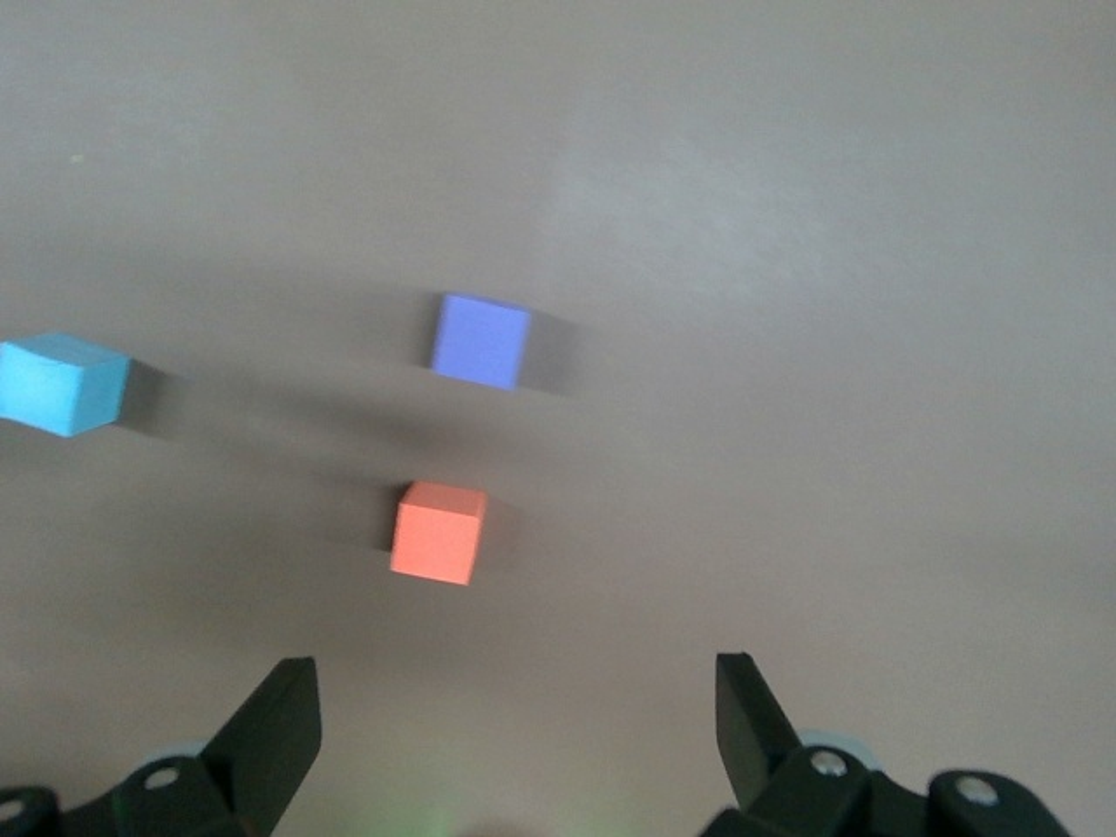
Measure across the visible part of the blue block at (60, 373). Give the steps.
Physical size ≈ 7.9 cm
Opposite edges: (48, 431), (69, 337)
Apparent size = sqrt((69 - 48)^2 + (431 - 337)^2) = 96 px
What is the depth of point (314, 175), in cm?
52.7
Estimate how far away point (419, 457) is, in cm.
58.5
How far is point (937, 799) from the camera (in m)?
0.097
